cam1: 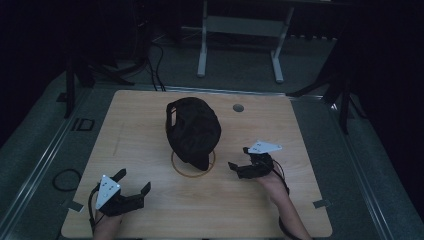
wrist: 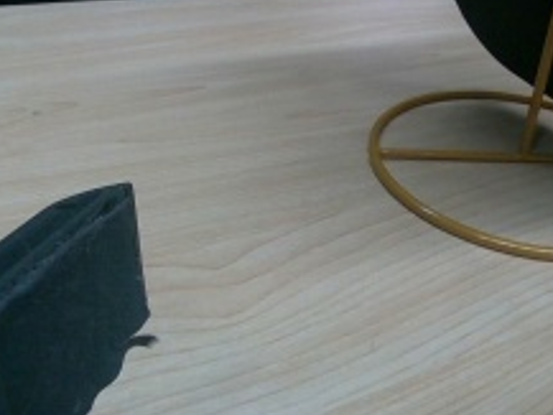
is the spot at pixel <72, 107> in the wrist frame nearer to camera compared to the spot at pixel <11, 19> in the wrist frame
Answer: Yes
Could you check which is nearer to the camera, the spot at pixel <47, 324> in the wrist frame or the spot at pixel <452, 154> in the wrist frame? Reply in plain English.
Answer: Closer: the spot at pixel <47, 324> in the wrist frame
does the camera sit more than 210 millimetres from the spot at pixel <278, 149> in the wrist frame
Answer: Yes
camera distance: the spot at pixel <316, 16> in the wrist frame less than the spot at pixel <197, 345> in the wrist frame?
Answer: No
